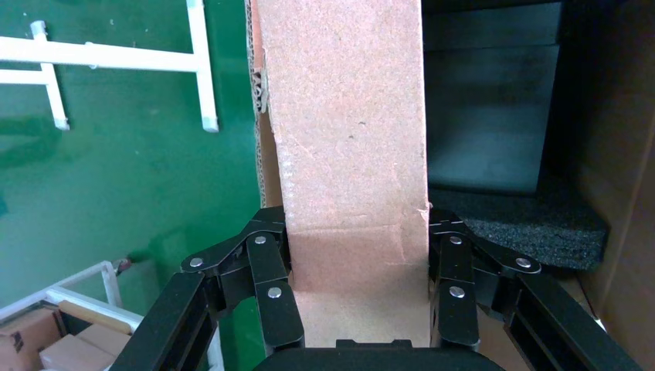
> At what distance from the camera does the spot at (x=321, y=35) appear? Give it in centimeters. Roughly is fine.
approximately 11 centimeters
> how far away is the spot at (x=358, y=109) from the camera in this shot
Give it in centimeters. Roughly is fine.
approximately 12 centimeters
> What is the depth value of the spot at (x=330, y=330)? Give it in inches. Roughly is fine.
approximately 5 inches
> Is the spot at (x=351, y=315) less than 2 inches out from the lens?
no
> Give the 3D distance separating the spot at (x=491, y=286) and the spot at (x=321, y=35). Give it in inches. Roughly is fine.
approximately 4 inches
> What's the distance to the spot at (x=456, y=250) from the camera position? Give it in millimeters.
approximately 119 millimeters
